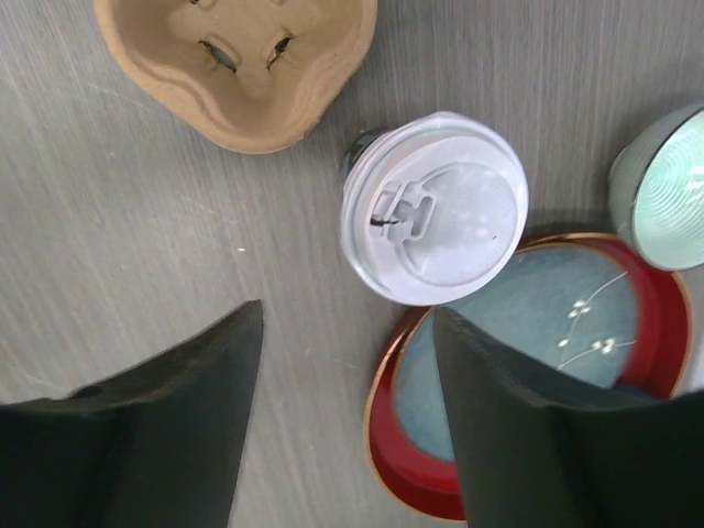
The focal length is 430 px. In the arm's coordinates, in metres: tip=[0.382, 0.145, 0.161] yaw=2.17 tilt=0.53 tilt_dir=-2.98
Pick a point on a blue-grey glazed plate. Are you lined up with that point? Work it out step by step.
Blue-grey glazed plate: pixel (561, 303)
Where the gripper would land: (295, 206)
Error right in the picture ~ 0.202 m
Error up in the picture ~ -0.084 m
Picture right, in the arm's axes = (cos(yaw), sin(yaw)) = (cos(2.17), sin(2.17)) = (-0.564, 0.826)
Picture up, in the arm's axes = (-sin(yaw), cos(yaw)) = (-0.826, -0.564)
Move = error right * picture right + error up * picture up = 0.202 * (-0.564, 0.826) + (-0.084) * (-0.826, -0.564) = (-0.045, 0.214) m
Target = tip + move = (0.382, 0.145) + (-0.045, 0.214) = (0.337, 0.359) m
Distance to move = sqrt((-0.045)**2 + 0.214**2) = 0.219 m
Lined up (within 0.02 m)? 0.219 >= 0.02, so no
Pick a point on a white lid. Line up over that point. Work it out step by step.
White lid: pixel (436, 204)
Where the gripper would land: (295, 206)
Error right in the picture ~ 0.048 m
Error up in the picture ~ 0.026 m
Picture right, in the arm's axes = (cos(yaw), sin(yaw)) = (cos(2.17), sin(2.17)) = (-0.564, 0.826)
Picture up, in the arm's axes = (-sin(yaw), cos(yaw)) = (-0.826, -0.564)
Move = error right * picture right + error up * picture up = 0.048 * (-0.564, 0.826) + 0.026 * (-0.826, -0.564) = (-0.049, 0.025) m
Target = tip + move = (0.382, 0.145) + (-0.049, 0.025) = (0.333, 0.170) m
Distance to move = sqrt((-0.049)**2 + 0.025**2) = 0.055 m
Lined up to begin with (within 0.02 m)? 0.055 >= 0.02, so no
